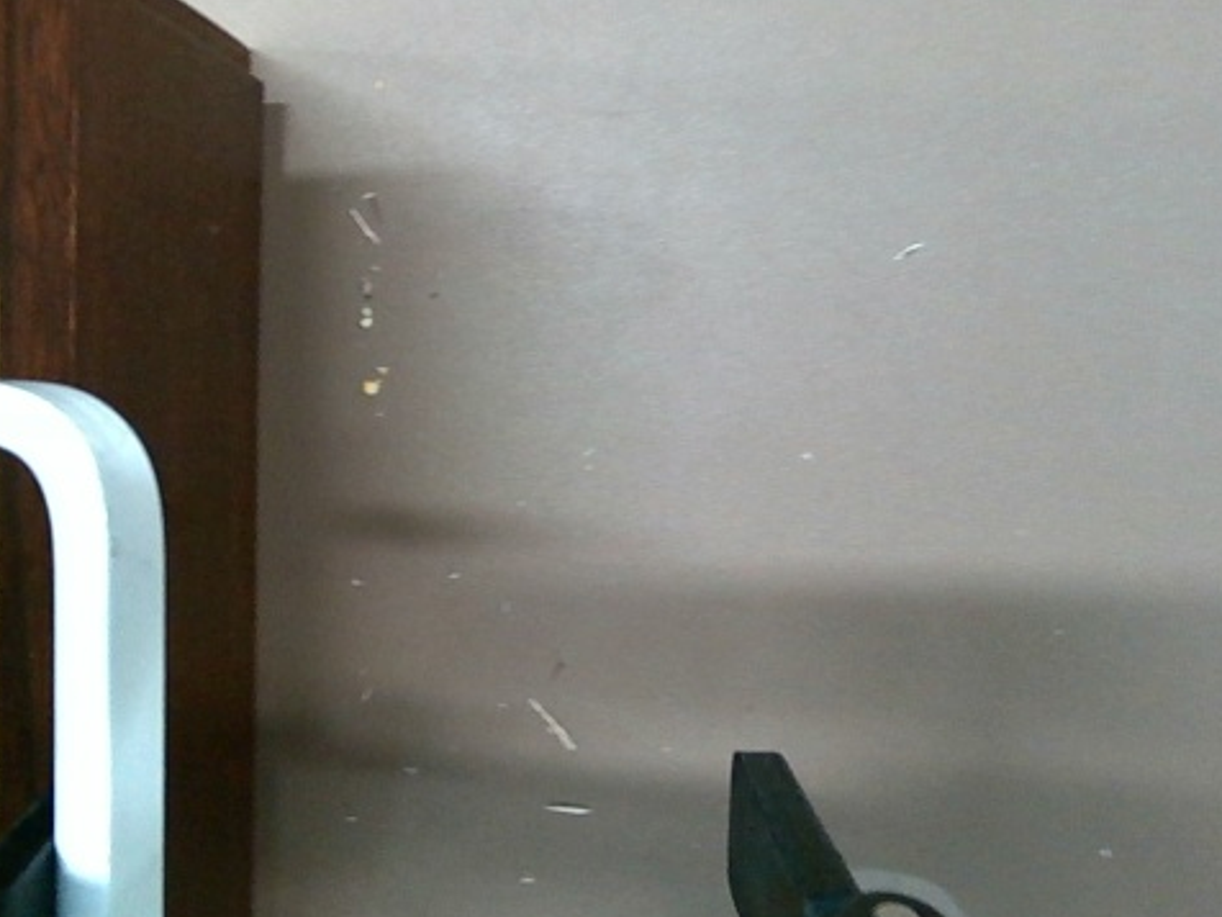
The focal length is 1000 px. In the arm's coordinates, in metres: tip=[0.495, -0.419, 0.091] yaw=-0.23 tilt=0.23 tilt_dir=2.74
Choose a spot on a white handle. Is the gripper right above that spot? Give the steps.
White handle: at (75, 443)
Going straight down, the gripper lands at: (551, 616)
Gap right in the picture: about -0.030 m
Gap up in the picture: about 0.060 m
Picture right, in the arm's axes = (cos(yaw), sin(yaw)) = (cos(-0.23), sin(-0.23)) = (0.974, -0.228)
Picture up, in the arm's axes = (-sin(yaw), cos(yaw)) = (0.228, 0.974)
Move = gap right * picture right + gap up * picture up = -0.030 * (0.974, -0.228) + 0.060 * (0.228, 0.974) = (-0.016, 0.065) m
Target = tip + move = (0.495, -0.419) + (-0.016, 0.065) = (0.479, -0.354) m
Distance to move = sqrt((-0.016)^2 + 0.065^2) = 0.067 m
Lined up (within 0.02 m)? 0.067 >= 0.02, so no
